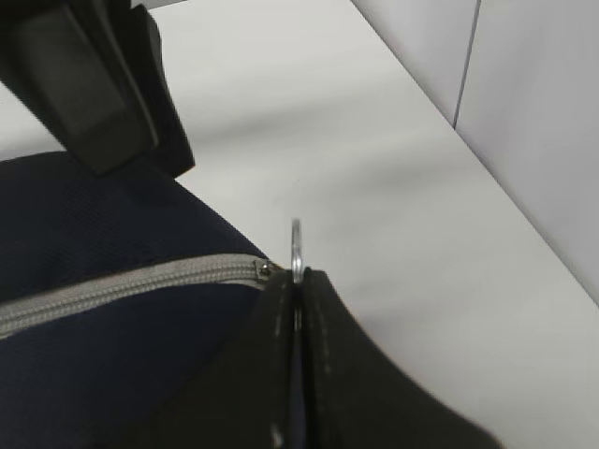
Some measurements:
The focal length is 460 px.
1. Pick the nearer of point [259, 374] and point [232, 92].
point [259, 374]
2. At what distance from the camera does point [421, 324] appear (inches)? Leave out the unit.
12.5
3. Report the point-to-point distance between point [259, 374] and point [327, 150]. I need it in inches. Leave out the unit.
15.4
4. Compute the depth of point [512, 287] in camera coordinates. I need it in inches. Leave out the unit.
13.0
